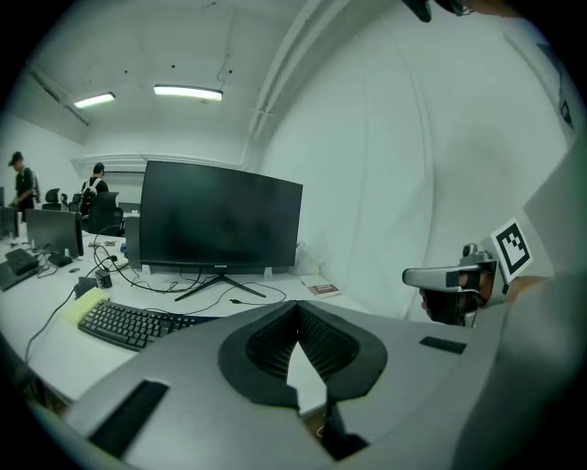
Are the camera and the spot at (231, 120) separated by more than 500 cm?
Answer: No
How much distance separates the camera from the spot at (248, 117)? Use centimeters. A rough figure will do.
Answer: About 225 cm
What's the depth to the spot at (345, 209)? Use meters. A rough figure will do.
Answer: About 0.68 m
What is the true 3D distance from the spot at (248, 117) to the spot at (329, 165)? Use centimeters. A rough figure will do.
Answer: About 269 cm
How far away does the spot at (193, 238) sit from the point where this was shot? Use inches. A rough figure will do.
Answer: About 16 in
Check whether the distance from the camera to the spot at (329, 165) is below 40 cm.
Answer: No
